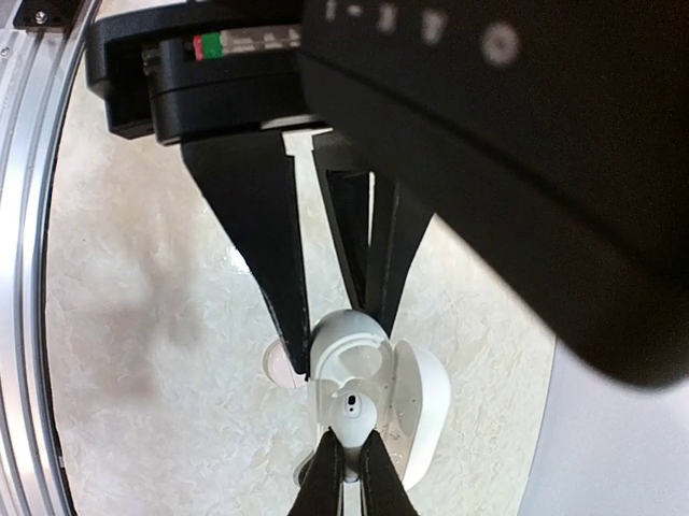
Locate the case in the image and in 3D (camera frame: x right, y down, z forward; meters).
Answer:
[347,342], at (0.000, 0.023, 0.098)

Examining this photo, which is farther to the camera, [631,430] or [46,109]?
[631,430]

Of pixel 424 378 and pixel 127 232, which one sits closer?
pixel 424 378

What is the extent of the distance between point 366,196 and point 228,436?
295 millimetres

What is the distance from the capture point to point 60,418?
0.239 metres

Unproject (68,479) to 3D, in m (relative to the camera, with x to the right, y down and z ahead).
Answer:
(-0.268, 0.216, 0.237)

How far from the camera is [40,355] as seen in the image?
0.236m

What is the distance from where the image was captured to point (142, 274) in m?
0.280

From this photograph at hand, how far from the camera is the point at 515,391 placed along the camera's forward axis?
0.509m

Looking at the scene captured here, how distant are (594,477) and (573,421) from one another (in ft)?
0.376

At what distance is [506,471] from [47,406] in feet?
2.158

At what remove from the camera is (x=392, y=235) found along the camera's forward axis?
9.6 cm

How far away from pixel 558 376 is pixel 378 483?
0.640 metres

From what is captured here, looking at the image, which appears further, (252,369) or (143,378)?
(252,369)

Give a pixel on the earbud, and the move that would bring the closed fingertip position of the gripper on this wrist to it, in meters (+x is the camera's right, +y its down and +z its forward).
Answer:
(352, 414), offset (0.000, -0.013, -0.007)

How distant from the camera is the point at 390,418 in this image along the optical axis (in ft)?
0.343

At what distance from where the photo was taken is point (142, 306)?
28.0 cm

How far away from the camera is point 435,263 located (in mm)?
422

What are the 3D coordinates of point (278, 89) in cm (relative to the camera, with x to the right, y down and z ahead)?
(-1.3, -3.2, 6.5)
